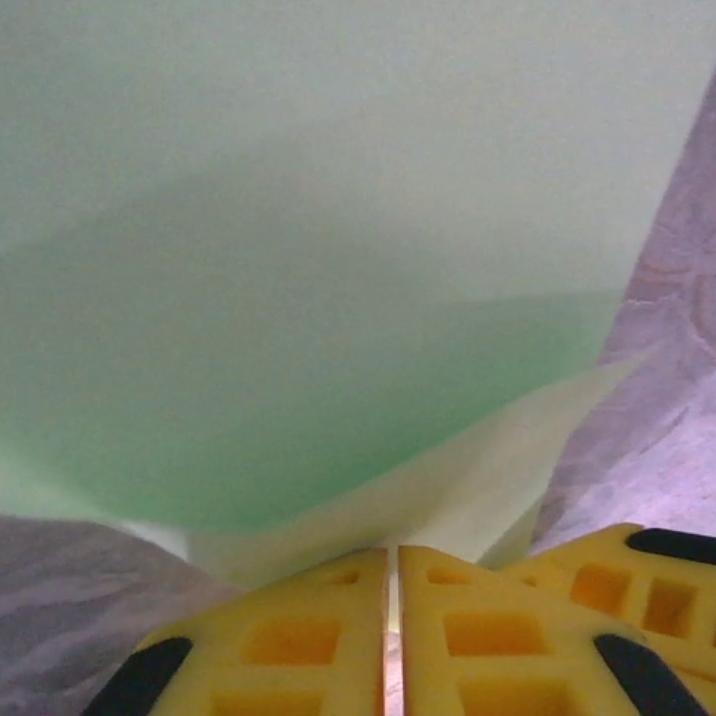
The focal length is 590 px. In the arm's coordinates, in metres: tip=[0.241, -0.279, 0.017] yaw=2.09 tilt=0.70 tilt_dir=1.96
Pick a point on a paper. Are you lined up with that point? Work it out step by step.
Paper: at (302, 254)
Spot straight below the gripper: (375, 564)
Error right in the image ≈ -0.010 m
Error up in the image ≈ 0.057 m
Image right, in the arm's axes = (cos(yaw), sin(yaw)) = (cos(2.09), sin(2.09)) = (-0.496, 0.868)
Image up, in the arm's axes = (-sin(yaw), cos(yaw)) = (-0.868, -0.496)
Move = error right * image right + error up * image up = -0.010 * (-0.496, 0.868) + 0.057 * (-0.868, -0.496) = (-0.045, -0.037) m
New position = tip + move = (0.241, -0.279) + (-0.045, -0.037) = (0.196, -0.316) m
Distance to move = sqrt((-0.045)^2 + (-0.037)^2) = 0.058 m
Lined up (within 0.02 m)? 0.058 >= 0.02, so no
